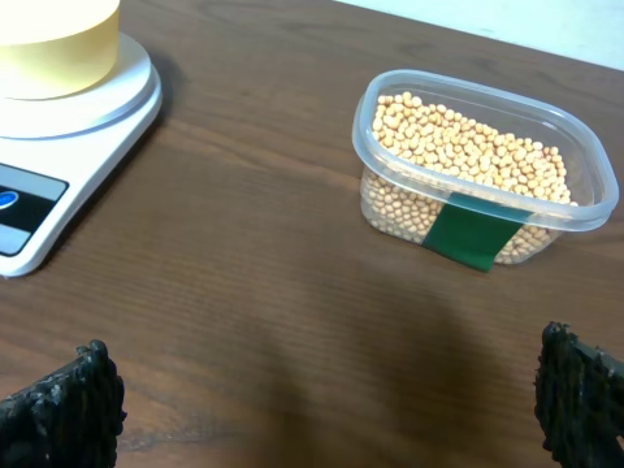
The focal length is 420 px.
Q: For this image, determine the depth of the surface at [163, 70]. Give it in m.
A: Estimated at 0.385 m.
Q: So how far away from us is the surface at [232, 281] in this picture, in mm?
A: Its depth is about 252 mm.
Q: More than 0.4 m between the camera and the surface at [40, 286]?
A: nope
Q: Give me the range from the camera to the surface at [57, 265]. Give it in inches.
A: About 9.6 in from the camera.
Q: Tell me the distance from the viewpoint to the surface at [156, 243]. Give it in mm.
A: Somewhere near 262 mm.
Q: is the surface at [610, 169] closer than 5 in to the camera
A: nope
